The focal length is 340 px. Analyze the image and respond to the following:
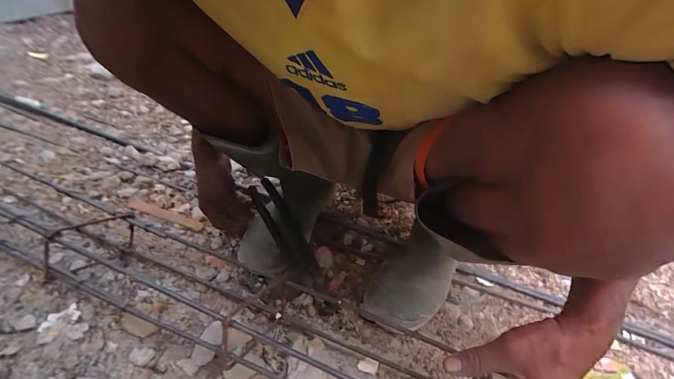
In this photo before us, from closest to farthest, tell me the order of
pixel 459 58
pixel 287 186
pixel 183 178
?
pixel 459 58 → pixel 287 186 → pixel 183 178

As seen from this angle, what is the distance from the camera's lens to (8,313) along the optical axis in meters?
0.427

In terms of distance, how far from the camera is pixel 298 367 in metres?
0.412

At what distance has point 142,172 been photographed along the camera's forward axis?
26.72 inches

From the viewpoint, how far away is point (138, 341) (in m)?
0.439

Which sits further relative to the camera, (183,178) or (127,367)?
(183,178)

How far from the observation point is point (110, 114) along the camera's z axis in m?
0.816

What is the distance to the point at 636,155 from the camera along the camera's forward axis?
15.5cm

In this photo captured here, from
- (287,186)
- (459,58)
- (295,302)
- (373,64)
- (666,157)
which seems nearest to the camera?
(666,157)

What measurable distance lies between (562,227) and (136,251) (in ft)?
1.818

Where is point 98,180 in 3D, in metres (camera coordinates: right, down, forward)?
(-0.443, -0.016, 0.637)

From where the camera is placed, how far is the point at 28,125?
71.5 cm

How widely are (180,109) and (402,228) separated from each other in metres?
0.449

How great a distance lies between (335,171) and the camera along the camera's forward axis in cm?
46.1

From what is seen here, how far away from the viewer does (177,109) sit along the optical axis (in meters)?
0.381

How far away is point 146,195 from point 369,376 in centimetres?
49.5

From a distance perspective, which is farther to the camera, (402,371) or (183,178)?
(183,178)

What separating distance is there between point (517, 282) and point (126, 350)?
605 millimetres

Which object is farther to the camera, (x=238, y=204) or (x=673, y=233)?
(x=238, y=204)

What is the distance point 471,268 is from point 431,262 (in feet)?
0.467

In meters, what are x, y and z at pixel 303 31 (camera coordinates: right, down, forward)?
(-0.021, -0.098, 0.212)

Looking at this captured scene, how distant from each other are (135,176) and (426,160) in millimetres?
576

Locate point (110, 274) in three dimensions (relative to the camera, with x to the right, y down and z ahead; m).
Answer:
(-0.327, 0.122, 0.496)
